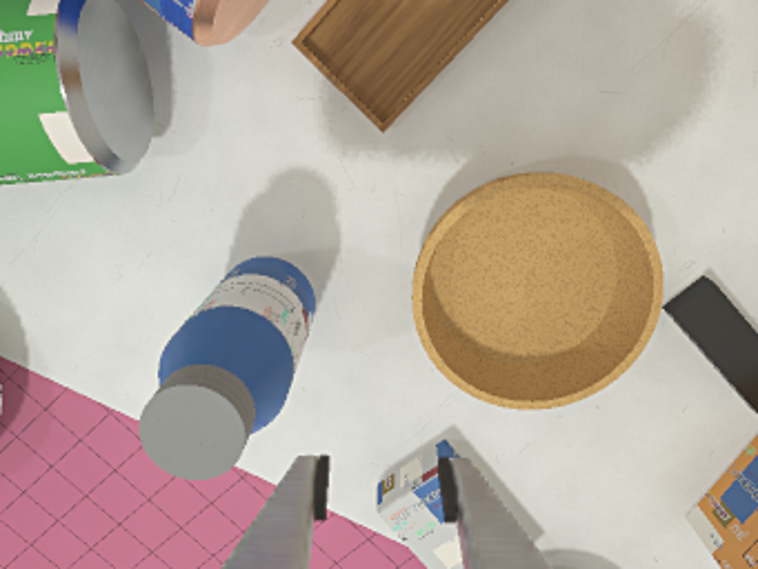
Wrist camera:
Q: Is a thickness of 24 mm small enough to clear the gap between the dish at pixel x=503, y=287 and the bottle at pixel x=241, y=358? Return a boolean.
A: true
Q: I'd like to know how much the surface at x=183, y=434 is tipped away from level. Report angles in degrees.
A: 0
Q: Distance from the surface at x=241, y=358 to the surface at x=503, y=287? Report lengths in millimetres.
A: 127
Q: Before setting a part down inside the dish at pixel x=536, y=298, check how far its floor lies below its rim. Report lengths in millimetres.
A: 25
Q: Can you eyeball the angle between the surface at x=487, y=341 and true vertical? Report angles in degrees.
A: 90
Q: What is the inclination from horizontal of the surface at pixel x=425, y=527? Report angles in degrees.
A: 0
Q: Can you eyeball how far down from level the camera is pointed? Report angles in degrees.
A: 72
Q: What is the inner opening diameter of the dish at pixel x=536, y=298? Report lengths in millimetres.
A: 90
